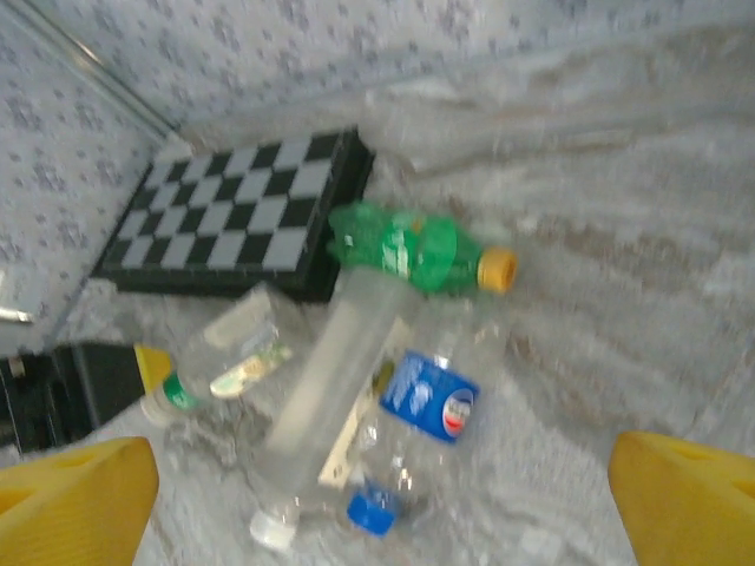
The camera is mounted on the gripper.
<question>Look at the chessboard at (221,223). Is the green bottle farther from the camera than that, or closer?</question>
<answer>Closer</answer>
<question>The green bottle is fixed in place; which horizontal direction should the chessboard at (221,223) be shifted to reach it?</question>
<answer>Right</answer>
